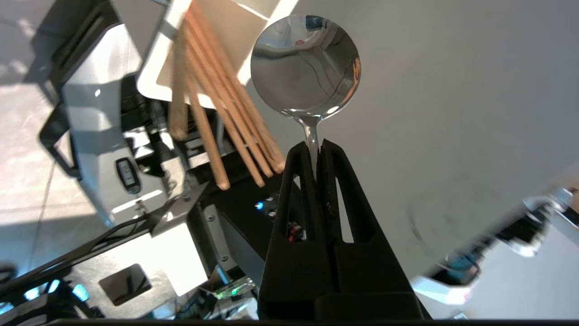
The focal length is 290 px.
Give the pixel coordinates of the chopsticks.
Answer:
(231, 127)

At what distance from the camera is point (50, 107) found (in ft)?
2.665

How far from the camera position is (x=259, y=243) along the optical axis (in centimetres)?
38.0

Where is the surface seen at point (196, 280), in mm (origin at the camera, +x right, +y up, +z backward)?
(-157, -190, -491)

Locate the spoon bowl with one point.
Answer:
(306, 68)

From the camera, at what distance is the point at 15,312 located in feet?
1.195

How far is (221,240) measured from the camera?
483mm

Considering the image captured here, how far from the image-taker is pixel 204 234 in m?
0.481

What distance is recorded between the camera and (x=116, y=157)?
0.690 meters

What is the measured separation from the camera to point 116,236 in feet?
1.377

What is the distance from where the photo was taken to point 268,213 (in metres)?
0.416
